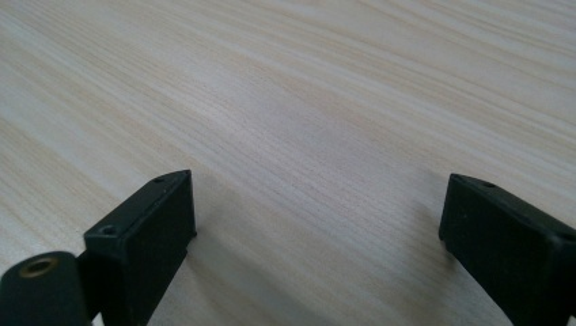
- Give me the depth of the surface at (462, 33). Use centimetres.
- Around 15.2 centimetres.
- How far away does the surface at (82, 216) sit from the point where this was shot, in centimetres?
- 11.8 centimetres, roughly.
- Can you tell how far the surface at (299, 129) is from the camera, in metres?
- I'd estimate 0.130 metres.
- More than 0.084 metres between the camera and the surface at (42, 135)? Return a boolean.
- true
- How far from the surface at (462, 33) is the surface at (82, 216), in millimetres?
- Estimated: 198 millimetres.
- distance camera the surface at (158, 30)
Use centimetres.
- 15.8 centimetres.
